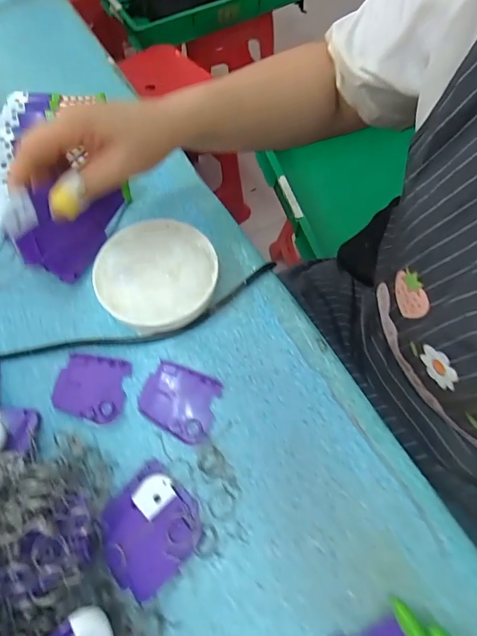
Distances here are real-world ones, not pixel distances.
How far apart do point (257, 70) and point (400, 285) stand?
22.7 cm

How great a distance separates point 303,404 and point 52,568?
19.5 centimetres

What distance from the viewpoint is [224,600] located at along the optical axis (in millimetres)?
261

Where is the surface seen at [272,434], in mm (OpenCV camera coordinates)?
(23, 86, 300)

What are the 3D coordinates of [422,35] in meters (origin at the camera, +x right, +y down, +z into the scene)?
(0.126, -0.198, 0.256)

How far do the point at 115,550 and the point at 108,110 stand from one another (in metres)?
0.297

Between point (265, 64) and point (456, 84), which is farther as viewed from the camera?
point (265, 64)

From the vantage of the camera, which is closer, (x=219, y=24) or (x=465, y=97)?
(x=465, y=97)

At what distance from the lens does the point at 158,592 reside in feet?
0.842

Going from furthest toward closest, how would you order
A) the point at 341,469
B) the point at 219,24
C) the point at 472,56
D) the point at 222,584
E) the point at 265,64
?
the point at 219,24
the point at 265,64
the point at 341,469
the point at 222,584
the point at 472,56

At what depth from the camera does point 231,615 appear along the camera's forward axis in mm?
258

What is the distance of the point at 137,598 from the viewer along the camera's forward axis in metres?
0.253

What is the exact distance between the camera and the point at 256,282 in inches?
13.55

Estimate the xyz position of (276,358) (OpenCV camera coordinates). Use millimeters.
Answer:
(29, 31, 325)

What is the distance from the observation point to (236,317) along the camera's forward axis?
13.08 inches

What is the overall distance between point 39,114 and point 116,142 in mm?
233

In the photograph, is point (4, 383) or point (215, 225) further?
point (215, 225)

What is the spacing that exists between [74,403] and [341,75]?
359 millimetres

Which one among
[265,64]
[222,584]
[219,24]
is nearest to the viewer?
[222,584]

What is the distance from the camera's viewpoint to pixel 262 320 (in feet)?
1.096

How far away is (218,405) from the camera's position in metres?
0.304

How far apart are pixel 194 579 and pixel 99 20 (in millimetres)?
1708

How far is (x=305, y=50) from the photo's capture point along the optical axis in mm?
341
